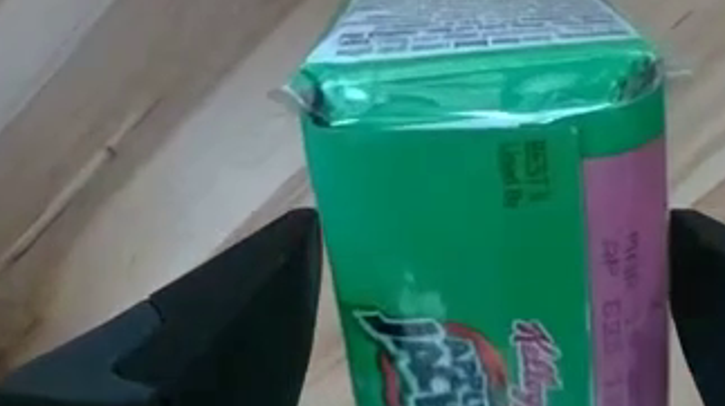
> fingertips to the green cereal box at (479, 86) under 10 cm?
yep
